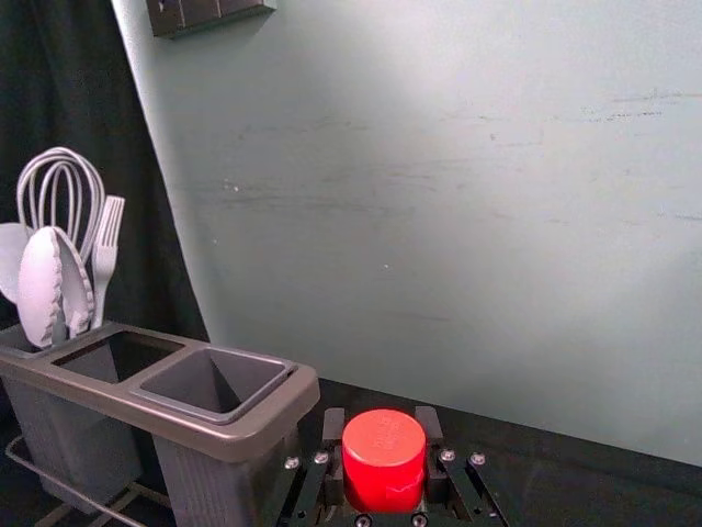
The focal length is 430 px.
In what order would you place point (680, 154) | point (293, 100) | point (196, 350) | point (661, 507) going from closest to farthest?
1. point (196, 350)
2. point (661, 507)
3. point (680, 154)
4. point (293, 100)

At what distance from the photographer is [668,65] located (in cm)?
50.4

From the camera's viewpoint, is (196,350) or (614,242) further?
(614,242)

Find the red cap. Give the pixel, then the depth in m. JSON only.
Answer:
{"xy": [384, 459], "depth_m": 0.132}

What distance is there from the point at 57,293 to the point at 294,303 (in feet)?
2.207

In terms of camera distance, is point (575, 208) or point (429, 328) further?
point (429, 328)

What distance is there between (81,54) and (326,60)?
477 millimetres

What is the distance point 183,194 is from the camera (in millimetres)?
962

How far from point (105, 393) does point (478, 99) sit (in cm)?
58.8

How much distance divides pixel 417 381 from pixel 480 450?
0.451 meters

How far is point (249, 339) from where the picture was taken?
1.006 metres

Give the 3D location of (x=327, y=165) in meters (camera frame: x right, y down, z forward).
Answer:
(-0.040, -0.175, 0.763)

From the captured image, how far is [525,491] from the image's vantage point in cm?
33.0

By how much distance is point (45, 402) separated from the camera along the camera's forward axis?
0.260 metres

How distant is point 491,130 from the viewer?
2.031 feet

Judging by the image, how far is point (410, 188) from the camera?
705 millimetres

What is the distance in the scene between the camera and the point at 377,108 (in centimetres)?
68.8

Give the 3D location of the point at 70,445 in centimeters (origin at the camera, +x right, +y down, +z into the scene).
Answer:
(-17.6, 11.4, 26.9)
